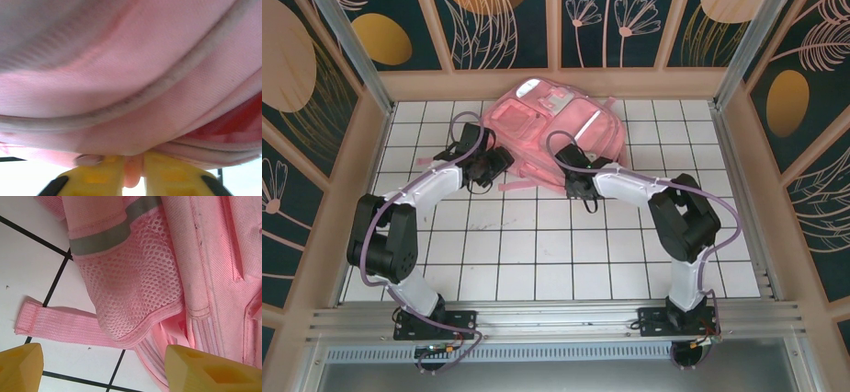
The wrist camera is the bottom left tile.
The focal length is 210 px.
> How distant is the loose pink strap seen at [66, 325] from the gripper fingertips?
(1) 43 cm
(2) 20 cm
(3) 10 cm
(4) 92 cm
3
